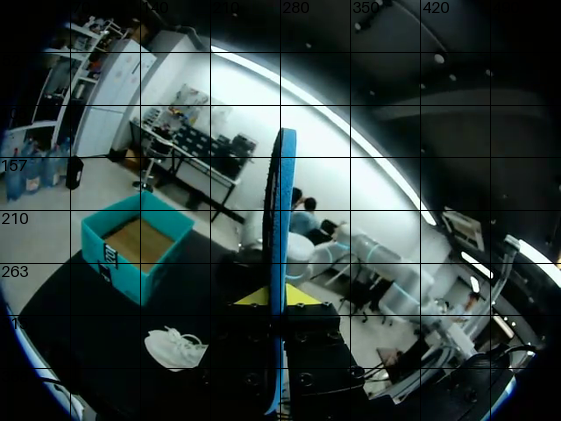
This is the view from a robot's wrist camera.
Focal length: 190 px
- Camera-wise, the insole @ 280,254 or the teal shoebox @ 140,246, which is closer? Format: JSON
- {"answer": "insole"}
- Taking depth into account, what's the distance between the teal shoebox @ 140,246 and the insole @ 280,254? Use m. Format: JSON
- {"answer_m": 0.75}
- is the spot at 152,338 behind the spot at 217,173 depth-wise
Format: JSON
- {"answer": false}
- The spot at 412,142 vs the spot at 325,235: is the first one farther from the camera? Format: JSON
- {"answer": true}
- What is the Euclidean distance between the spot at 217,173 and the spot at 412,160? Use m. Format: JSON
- {"answer_m": 3.64}
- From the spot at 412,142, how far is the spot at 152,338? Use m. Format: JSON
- {"answer_m": 4.21}
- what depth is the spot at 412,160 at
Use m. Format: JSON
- {"answer_m": 2.93}
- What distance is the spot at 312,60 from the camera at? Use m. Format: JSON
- {"answer_m": 2.24}
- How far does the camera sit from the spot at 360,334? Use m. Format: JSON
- {"answer_m": 2.29}
